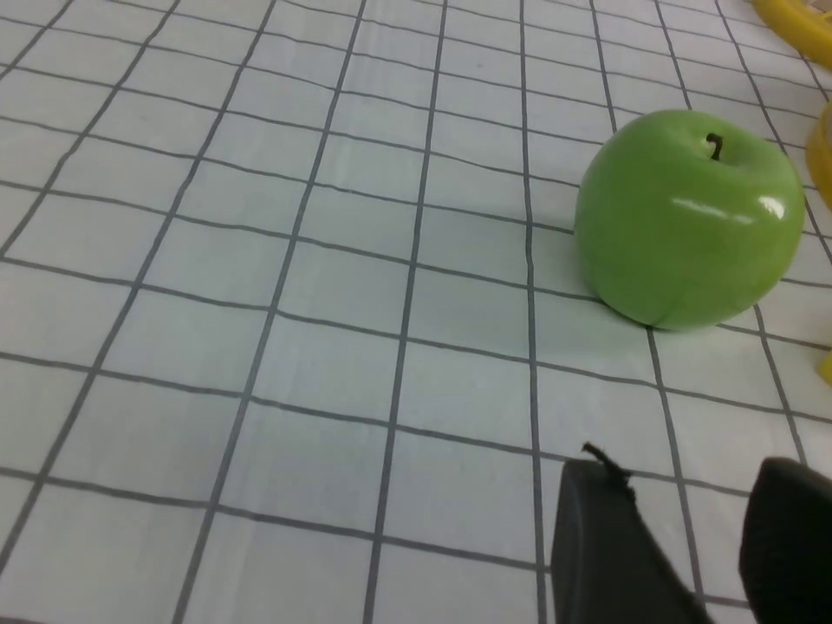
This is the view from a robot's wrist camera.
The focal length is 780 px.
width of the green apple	8 cm
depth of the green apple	26 cm
